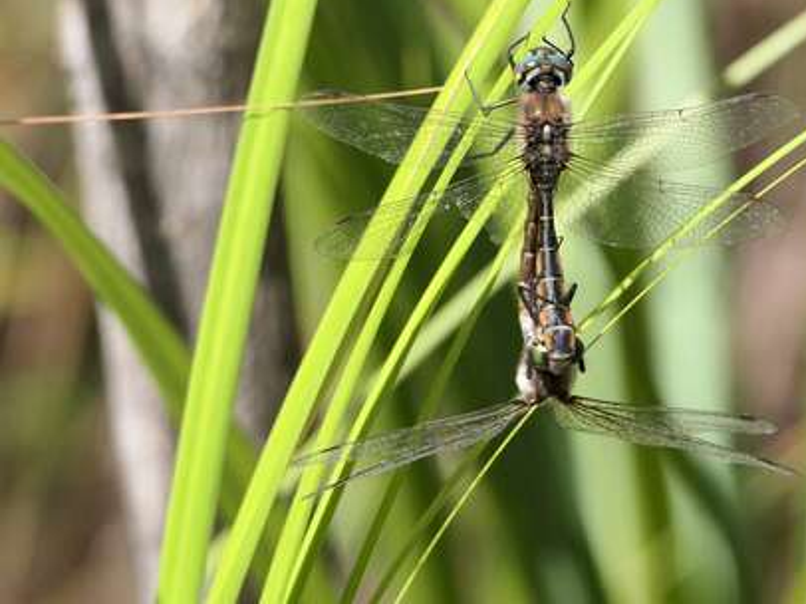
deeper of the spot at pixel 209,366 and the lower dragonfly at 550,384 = The lower dragonfly at 550,384
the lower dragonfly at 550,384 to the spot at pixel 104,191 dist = 2.5 in
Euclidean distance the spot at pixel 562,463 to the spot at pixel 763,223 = 2.3 in
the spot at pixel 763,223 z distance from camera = 10.9 in
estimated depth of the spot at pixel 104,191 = 11.3 in
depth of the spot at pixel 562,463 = 12.6 in
